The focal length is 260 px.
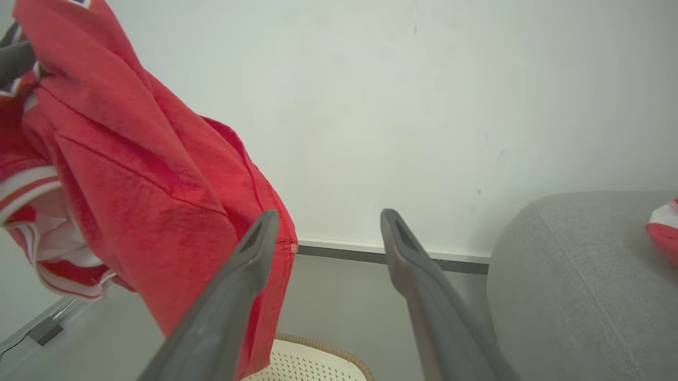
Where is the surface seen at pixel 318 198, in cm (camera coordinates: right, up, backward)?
(-5.1, -2.5, -71.2)

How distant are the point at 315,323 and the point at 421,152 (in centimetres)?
47.0

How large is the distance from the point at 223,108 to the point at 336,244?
0.484m

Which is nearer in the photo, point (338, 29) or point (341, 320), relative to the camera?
point (338, 29)

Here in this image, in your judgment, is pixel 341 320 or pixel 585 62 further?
pixel 341 320

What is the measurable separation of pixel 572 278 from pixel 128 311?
3.228 ft

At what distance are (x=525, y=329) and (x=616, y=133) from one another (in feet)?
1.326

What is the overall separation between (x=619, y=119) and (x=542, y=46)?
19.5 cm

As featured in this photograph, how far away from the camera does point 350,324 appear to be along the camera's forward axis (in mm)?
603

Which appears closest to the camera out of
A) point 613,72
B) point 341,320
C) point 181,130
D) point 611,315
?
point 181,130

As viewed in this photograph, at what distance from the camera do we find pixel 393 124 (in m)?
0.560

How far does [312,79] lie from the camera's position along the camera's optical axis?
56.6 centimetres

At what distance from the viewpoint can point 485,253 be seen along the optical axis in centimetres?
63.7

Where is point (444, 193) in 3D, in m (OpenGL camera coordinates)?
(0.249, -0.008, -0.598)

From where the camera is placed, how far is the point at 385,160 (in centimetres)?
60.3

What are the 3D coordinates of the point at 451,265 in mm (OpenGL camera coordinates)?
(298, -200, -673)

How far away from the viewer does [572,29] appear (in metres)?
0.401

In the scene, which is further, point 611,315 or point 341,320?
point 341,320

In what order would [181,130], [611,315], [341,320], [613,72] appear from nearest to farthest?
[181,130], [611,315], [613,72], [341,320]

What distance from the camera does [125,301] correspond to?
2.433ft

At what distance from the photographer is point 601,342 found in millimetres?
229

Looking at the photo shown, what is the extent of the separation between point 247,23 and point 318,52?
170mm

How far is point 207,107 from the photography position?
0.681 meters
